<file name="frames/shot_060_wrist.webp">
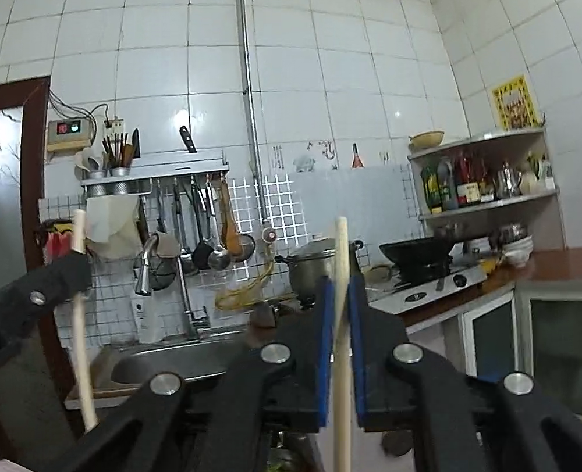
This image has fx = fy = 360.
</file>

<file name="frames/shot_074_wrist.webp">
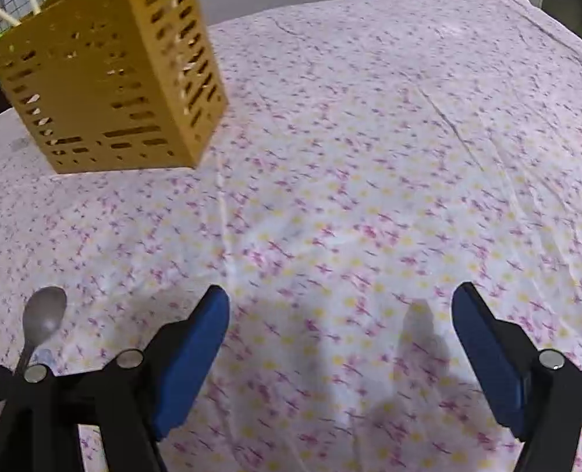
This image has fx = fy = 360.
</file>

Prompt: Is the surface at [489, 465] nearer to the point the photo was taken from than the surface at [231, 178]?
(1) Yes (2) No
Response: (1)

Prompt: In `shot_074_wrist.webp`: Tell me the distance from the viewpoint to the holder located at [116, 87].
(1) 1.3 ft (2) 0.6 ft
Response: (2)

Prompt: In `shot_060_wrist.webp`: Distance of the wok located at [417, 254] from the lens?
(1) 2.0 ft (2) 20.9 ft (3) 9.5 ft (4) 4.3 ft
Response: (4)

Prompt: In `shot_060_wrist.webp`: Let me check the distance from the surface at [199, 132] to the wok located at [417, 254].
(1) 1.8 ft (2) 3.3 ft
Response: (2)

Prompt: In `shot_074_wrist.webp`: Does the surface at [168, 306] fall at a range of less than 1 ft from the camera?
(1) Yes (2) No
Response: (1)

